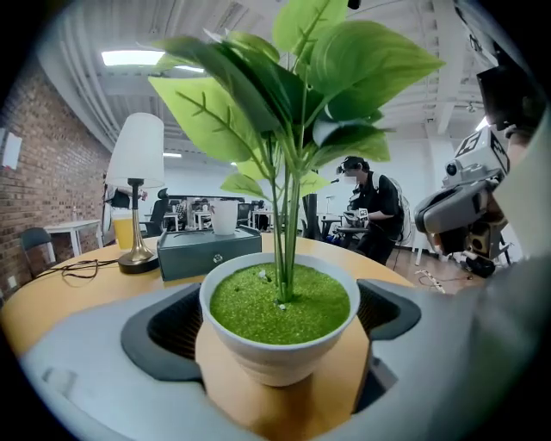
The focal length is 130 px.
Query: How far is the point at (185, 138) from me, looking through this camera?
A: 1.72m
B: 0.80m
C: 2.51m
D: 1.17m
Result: C
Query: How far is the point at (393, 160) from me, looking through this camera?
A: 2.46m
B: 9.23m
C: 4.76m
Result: A
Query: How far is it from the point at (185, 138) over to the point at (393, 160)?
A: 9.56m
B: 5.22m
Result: B
